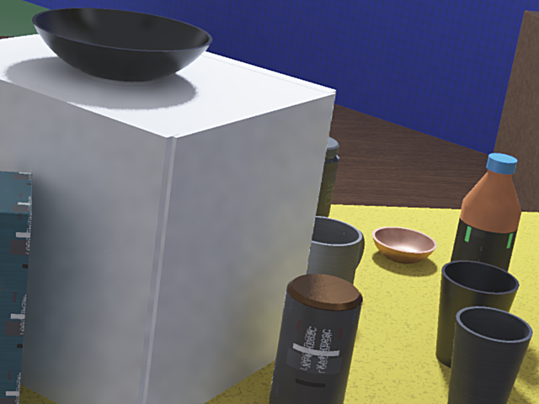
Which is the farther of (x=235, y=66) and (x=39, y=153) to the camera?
(x=235, y=66)

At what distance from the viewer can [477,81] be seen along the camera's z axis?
4736 millimetres

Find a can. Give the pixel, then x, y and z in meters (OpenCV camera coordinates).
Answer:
(316, 341), at (0.039, 0.117, 0.937)

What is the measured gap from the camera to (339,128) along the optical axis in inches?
190.32

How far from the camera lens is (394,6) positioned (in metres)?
4.912

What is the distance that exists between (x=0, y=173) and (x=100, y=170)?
8.9 cm

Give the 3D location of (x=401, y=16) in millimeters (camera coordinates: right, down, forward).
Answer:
(578, -814, 4901)

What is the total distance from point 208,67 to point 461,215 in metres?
0.344

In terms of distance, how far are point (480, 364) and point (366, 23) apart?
13.650 feet

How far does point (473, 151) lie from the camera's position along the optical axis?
4.780m

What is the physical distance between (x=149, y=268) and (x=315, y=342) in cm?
16.6

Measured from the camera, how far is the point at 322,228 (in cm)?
122.8

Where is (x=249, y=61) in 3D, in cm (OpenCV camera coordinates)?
(-9.7, -69.0, 546.9)

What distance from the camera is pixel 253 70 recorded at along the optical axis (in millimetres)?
1053

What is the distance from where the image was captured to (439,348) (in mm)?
1123

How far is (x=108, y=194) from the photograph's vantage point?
86.8 cm

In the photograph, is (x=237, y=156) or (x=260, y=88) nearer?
(x=237, y=156)

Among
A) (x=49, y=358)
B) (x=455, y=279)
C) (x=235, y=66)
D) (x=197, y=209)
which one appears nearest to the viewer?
(x=197, y=209)
